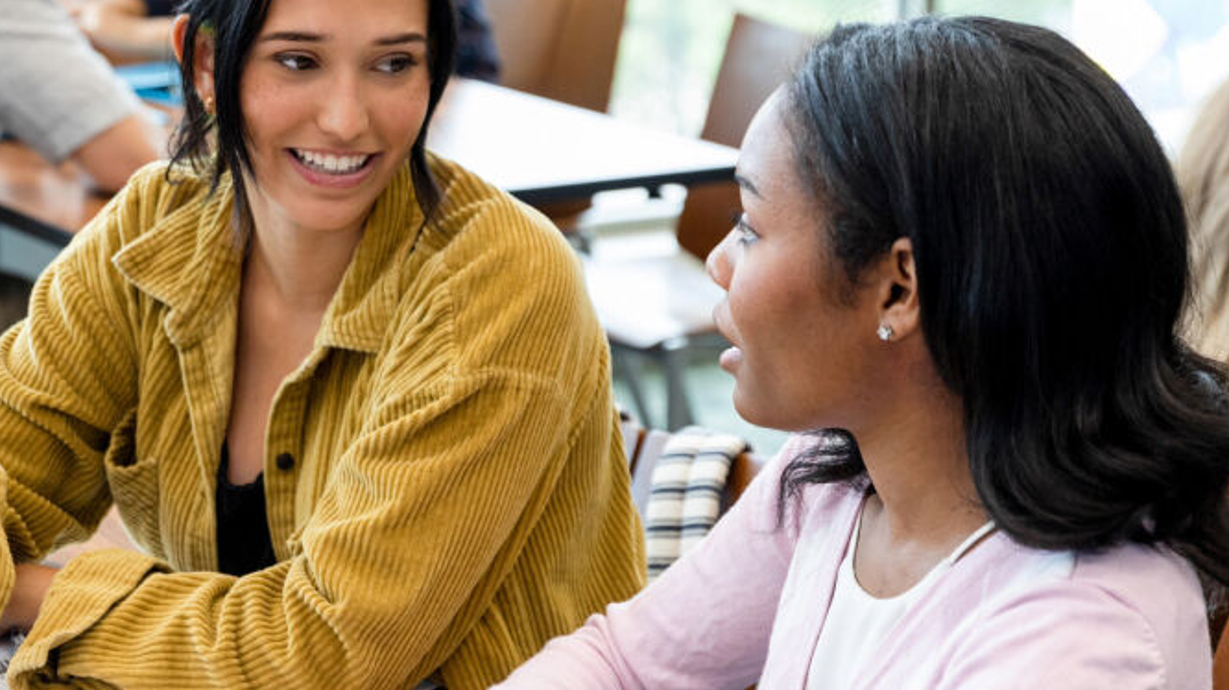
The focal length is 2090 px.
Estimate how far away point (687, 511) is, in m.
1.708
